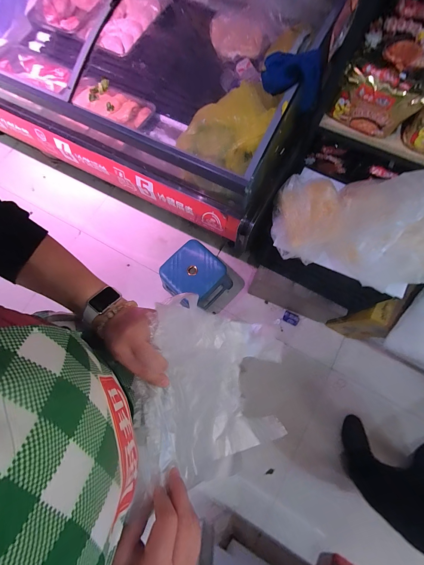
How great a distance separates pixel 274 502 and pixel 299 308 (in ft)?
2.878

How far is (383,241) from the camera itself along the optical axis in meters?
0.666

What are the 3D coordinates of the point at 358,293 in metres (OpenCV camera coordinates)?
(0.520, 0.038, 0.865)

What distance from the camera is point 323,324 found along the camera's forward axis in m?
1.243

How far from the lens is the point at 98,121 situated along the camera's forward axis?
2.405 ft

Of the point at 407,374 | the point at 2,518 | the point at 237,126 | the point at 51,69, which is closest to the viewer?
the point at 2,518

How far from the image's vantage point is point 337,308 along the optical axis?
39.97 inches

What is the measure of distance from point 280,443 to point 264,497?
22.6 cm

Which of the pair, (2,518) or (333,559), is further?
(333,559)

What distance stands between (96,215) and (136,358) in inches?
56.97

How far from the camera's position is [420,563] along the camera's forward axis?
0.921 meters

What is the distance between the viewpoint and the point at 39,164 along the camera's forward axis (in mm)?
1642

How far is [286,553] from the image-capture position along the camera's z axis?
40.63 inches

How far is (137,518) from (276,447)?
1.144 m

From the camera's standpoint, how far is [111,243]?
57.13 inches

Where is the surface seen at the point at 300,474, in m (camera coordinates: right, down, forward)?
(0.402, 0.867, 1.101)

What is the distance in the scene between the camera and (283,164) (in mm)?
783

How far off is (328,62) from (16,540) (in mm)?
901

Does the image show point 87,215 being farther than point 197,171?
Yes

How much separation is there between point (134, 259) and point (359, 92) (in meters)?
1.190

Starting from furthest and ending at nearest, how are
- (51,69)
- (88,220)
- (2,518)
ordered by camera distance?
(88,220), (51,69), (2,518)

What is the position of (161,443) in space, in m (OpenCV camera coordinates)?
(-0.061, 0.196, 0.296)

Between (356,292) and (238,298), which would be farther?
(238,298)
